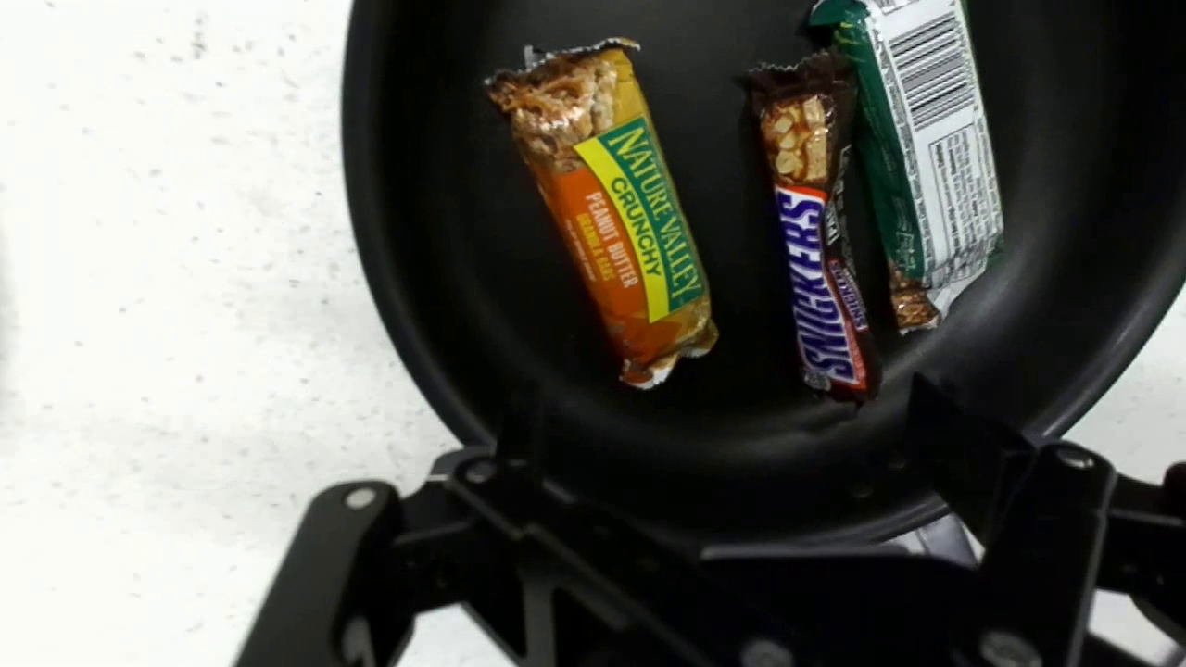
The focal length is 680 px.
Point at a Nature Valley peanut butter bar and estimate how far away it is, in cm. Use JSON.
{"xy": [570, 103], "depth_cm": 21.2}
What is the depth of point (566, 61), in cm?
21.2
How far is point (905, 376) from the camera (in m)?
0.287
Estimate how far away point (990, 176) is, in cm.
24.6
